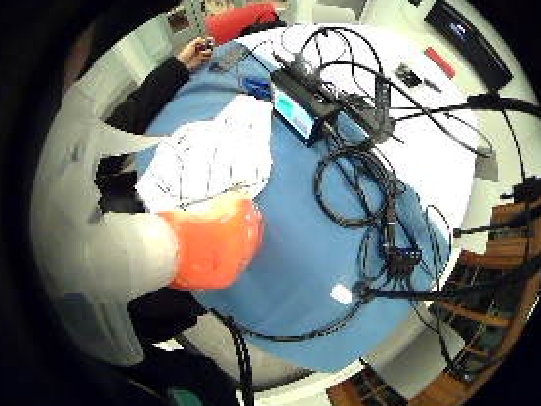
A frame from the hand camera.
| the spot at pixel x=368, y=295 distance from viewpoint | 20.0 centimetres |
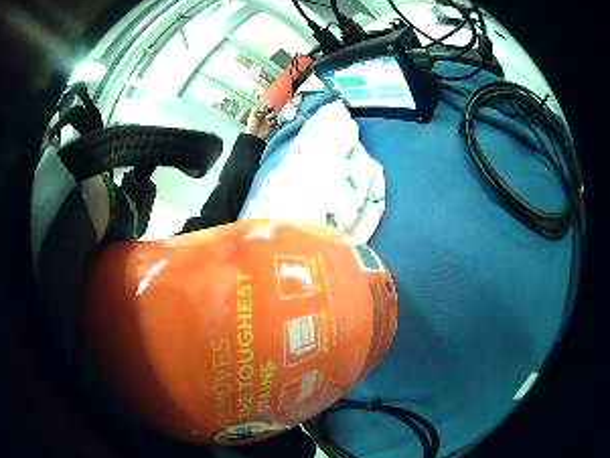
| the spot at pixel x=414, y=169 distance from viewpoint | 11.3 centimetres |
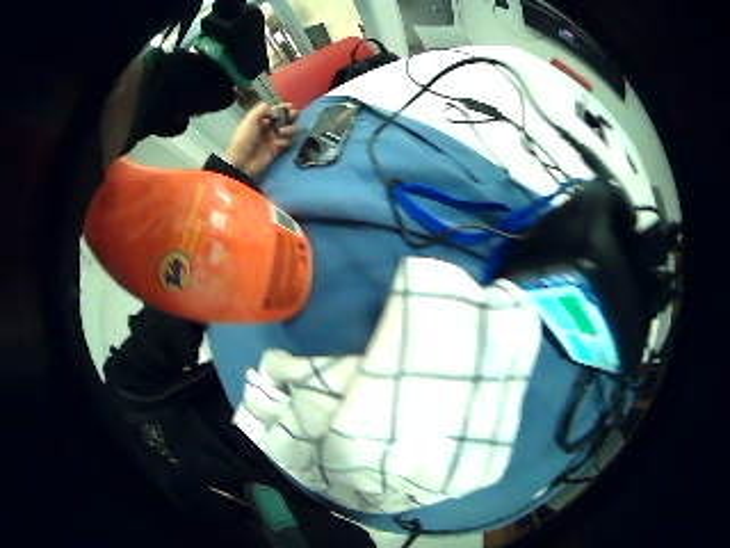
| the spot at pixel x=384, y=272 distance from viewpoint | 14.4 centimetres |
